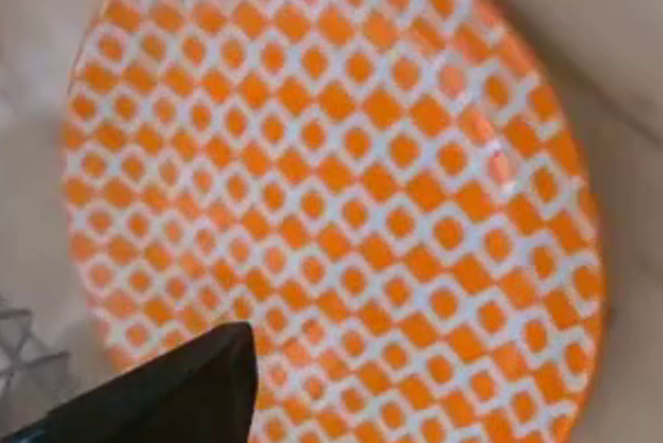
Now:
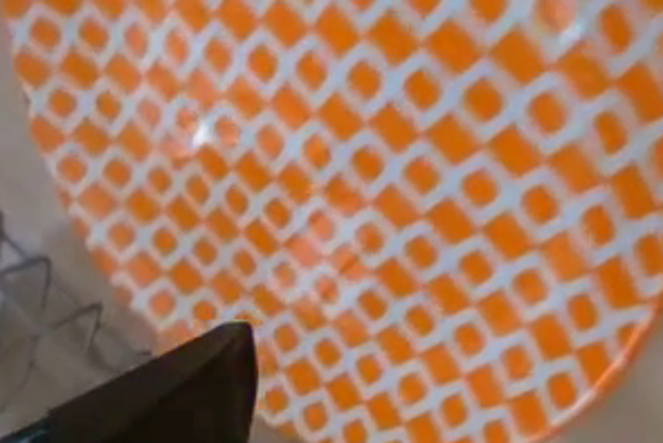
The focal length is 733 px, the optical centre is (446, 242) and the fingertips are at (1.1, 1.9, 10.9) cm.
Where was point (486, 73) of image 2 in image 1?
[450, 212]
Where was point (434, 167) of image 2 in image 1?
[408, 285]
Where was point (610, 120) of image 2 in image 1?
[543, 252]
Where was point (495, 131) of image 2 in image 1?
[456, 258]
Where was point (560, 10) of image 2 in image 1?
[505, 168]
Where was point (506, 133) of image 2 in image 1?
[465, 260]
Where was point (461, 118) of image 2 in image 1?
[430, 247]
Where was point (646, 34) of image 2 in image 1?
[566, 190]
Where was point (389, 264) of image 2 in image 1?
[368, 365]
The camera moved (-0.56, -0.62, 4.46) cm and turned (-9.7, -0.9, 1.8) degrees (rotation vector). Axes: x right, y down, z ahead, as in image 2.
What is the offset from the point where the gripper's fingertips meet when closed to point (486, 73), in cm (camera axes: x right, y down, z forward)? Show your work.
In image 1: (450, 212)
Lens distortion: small
Without the rotation = (450, 212) rotated by (9.7, 0.9, -1.8) degrees = (459, 85)
Shift in x = 459 - 486 = -27 px
Pixels from centre = 459 - 446 = 13 px
Depth = (focal length × move right - pixels from centre × move ahead) / shift = (733 × (-0.56) - 13 × 4.46) / (-27) = (-410.48 - 57.98) / (-27) = -468.46 / (-27) = 17.4 cm
Right of the camera = (x - centre x) × depth / focal length = (486 - 446) × 17.4 / 733 = 0.9 cm
Down from the camera = (y - centre y) × depth / focal length = (73 - 242) × 17.4 / 733 = -4.0 cm
Offset = (right, down, depth) - fingertips = (0.9, -4.0, 17.4) - (1.1, 1.9, 10.9) = (-0.2, -5.9, 6.5) cm
Between the fingers? no
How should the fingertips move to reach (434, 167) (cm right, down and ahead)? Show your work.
In image 1: (408, 285)
Lens distortion: small
Without the rotation = (408, 285) rotated by (9.7, 0.9, -1.8) degrees = (419, 162)
Shift in x = 419 - 434 = -15 px
Pixels from centre = 419 - 446 = -27 px
Depth = (focal length × move right - pixels from centre × move ahead) / shift = (733 × (-0.56) - (-27) × 4.46) / (-15) = (-410.48 - (-120.42)) / (-15) = -290.06 / (-15) = 19.3 cm
Right of the camera = (x - centre x) × depth / focal length = (434 - 446) × 19.3 / 733 = -0.3 cm
Down from the camera = (y - centre y) × depth / focal length = (167 - 242) × 19.3 / 733 = -2.0 cm
Offset = (right, down, depth) - fingertips = (-0.3, -2.0, 19.3) - (1.1, 1.9, 10.9) = (-1.4, -3.9, 8.4) cm
Between the fingers? no
